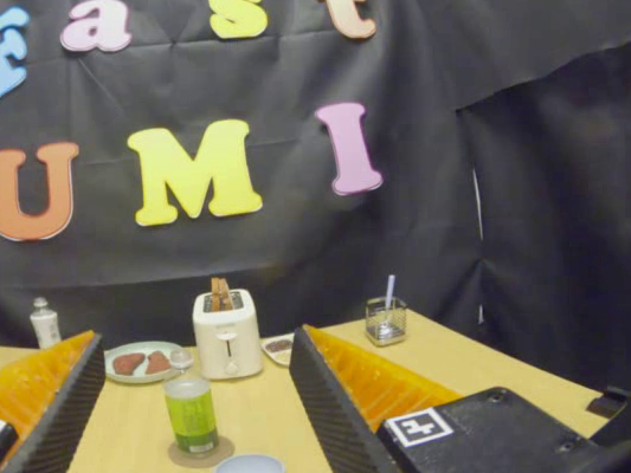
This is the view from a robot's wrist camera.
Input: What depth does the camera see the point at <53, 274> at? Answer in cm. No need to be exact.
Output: 87 centimetres
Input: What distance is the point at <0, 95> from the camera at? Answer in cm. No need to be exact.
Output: 79 centimetres
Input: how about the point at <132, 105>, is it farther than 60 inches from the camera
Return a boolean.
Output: false
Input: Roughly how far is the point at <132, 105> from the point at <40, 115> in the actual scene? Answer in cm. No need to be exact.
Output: 29 centimetres
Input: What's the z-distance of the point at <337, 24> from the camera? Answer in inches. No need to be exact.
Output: 46 inches
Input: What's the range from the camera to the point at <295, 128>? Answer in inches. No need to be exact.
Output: 43 inches
